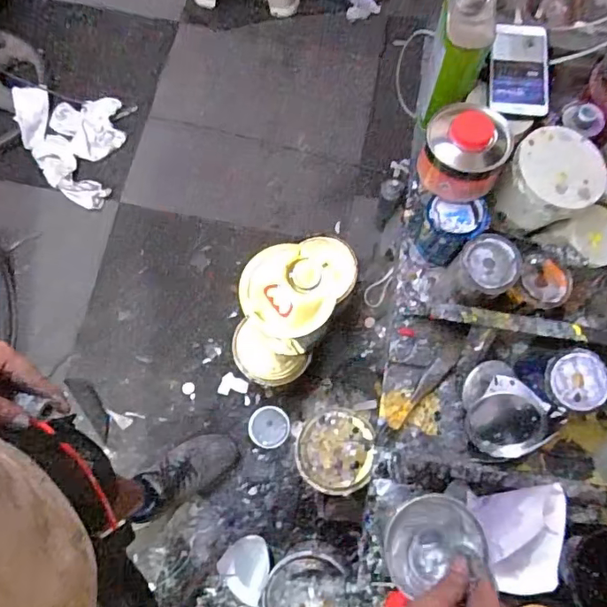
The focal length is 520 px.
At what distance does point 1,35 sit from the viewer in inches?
60.65

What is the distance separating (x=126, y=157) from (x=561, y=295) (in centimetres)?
117.6

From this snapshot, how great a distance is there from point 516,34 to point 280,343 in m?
0.647

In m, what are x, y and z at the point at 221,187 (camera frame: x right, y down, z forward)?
(-0.227, -0.322, 1.430)

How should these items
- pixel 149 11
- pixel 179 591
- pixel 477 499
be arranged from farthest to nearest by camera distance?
1. pixel 149 11
2. pixel 179 591
3. pixel 477 499

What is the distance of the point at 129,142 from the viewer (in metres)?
1.424

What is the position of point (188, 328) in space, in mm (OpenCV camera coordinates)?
(-292, 64, 1304)

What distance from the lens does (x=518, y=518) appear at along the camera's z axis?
546 millimetres

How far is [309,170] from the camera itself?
1.407 m

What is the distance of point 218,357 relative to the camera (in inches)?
49.54

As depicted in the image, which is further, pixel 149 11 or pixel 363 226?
pixel 149 11

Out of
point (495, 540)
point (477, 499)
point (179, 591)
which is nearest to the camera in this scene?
point (495, 540)

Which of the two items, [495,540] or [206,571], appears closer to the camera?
[495,540]

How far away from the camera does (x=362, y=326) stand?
1.280 meters

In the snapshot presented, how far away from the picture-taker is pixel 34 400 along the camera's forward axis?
50.9 cm

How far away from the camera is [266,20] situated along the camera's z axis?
1.592 m

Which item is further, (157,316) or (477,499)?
(157,316)

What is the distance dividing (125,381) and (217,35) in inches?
42.73

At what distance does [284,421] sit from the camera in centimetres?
123.4

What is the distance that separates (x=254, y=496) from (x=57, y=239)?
2.737ft

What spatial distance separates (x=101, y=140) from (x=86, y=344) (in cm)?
55.7

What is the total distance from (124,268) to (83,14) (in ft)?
2.575

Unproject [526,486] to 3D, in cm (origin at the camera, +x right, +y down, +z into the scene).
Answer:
(25.4, 20.8, 58.8)
